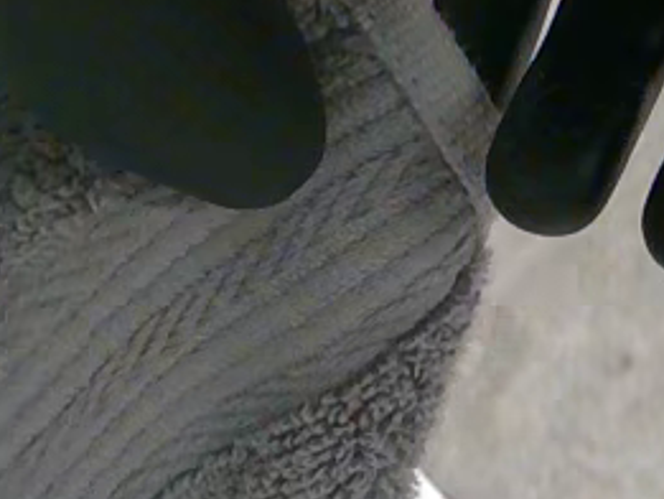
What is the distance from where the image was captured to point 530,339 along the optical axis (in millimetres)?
649

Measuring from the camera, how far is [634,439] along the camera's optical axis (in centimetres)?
60.7

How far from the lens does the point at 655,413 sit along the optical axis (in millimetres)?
603

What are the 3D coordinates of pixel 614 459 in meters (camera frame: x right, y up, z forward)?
(0.176, -0.131, 0.612)

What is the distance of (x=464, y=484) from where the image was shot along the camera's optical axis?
0.661 meters

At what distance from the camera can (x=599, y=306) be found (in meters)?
0.627

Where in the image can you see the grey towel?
(189,497)

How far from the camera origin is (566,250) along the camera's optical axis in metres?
0.644

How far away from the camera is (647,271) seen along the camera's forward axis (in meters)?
0.615

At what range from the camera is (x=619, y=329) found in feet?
2.034
